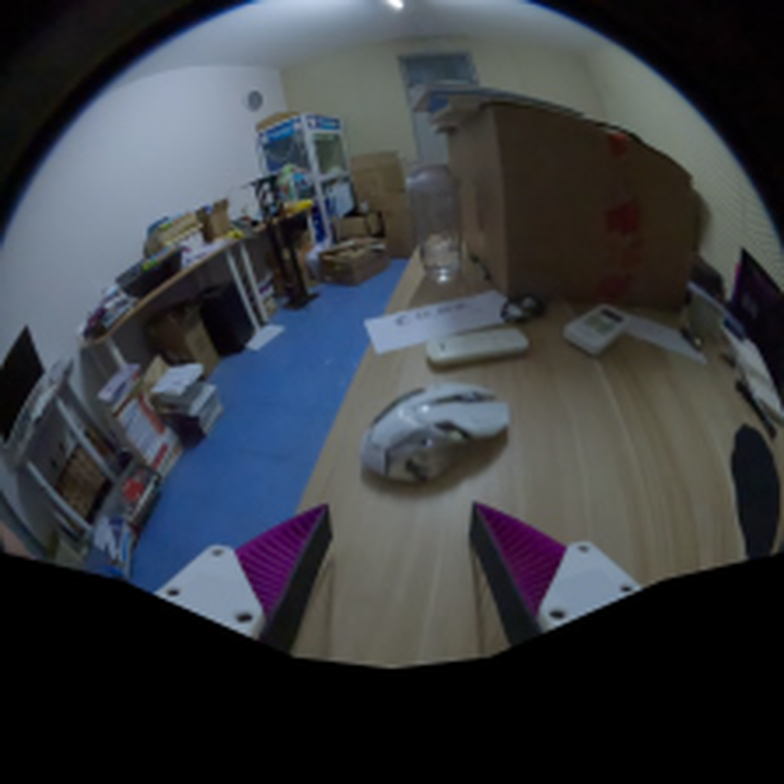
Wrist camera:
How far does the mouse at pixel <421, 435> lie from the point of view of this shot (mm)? 223
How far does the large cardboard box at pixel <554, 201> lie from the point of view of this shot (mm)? 312
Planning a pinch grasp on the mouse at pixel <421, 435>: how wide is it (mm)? 68
